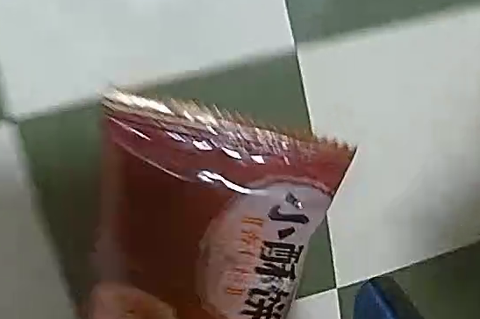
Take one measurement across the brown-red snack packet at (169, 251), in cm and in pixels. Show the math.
True size ≈ 5.3 cm
Edge pixels: (98, 238), (299, 275)
Size in pixels = √((299 - 98)² + (275 - 238)²) = 204 px
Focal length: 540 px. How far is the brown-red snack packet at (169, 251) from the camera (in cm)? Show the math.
Distance = focal length · true size / size in pixels = 540 · 5.3 / 204 = 14.0 cm
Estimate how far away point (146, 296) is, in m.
0.134
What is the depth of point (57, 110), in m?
0.124
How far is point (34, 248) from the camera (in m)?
0.131
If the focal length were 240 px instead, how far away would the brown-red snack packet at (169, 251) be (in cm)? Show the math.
Distance = focal length · true size / size in pixels = 240 · 5.3 / 204 = 6.2 cm
